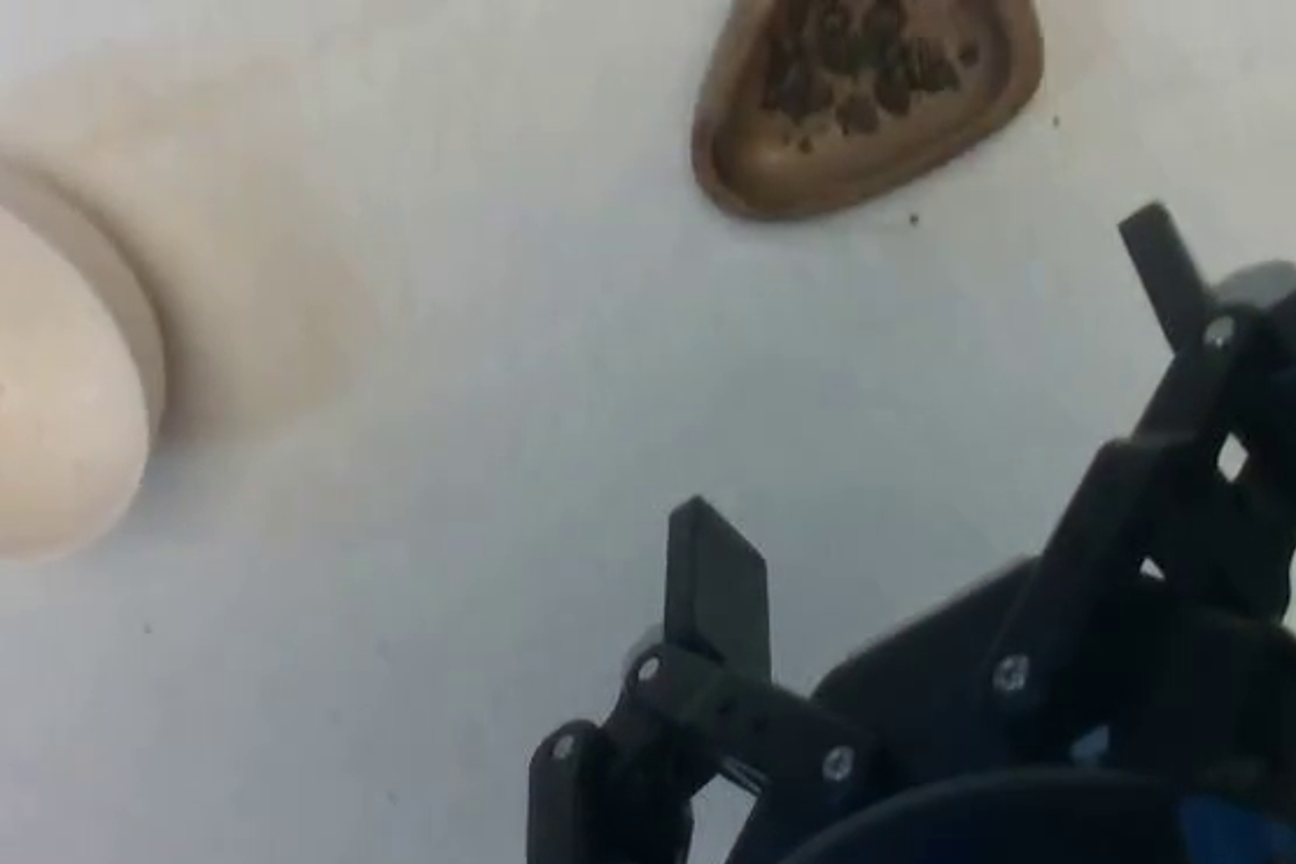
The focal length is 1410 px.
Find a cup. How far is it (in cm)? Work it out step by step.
Pixel: (61, 373)
Opposite edges: (82, 213), (82, 546)
Size in the image = 546 − 213 = 333 px
Real size ≈ 9.4 cm
Distance from the camera = focal length × real size ÷ size in the image = 1410 × 9.4 ÷ 333 = 39.8 cm
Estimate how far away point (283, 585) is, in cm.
48.8
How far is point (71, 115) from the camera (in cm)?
40.1
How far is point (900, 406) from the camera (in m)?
0.434
